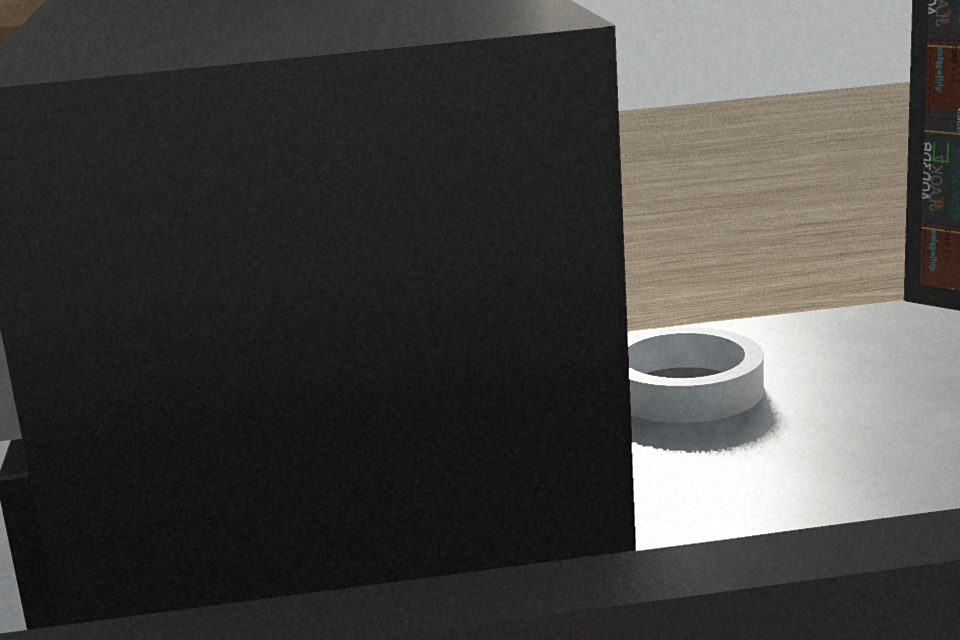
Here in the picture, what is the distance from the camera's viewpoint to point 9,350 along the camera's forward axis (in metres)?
0.380

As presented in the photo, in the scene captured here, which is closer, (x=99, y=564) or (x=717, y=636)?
(x=717, y=636)

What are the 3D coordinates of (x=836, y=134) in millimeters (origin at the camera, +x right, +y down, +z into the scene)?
(1186, -617, 4859)

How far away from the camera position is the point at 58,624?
42.1cm

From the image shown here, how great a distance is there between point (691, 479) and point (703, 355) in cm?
16.0

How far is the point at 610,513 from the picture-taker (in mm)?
424

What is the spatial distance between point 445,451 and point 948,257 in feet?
1.445

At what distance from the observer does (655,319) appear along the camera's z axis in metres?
3.342

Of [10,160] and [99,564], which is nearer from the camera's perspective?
[10,160]

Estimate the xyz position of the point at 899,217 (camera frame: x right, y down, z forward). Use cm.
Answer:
(113.2, -27.7, 393.9)

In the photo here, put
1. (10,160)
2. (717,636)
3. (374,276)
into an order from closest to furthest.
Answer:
(717,636), (10,160), (374,276)

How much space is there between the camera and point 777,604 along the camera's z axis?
0.285 m

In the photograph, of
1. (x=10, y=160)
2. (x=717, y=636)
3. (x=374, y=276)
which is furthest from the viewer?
(x=374, y=276)

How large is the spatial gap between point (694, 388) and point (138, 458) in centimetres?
51.5

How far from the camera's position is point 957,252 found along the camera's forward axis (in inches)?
29.85

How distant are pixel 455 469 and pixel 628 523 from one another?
2.25 inches

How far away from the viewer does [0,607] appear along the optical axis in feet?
2.374

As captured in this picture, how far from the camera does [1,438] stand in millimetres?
402

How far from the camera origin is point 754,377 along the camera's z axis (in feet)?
2.885

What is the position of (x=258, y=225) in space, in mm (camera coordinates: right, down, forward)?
(-58, -25, 380)

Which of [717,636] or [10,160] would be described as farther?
[10,160]

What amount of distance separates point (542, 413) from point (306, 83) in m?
0.113

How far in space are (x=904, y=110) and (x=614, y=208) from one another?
4.983 metres
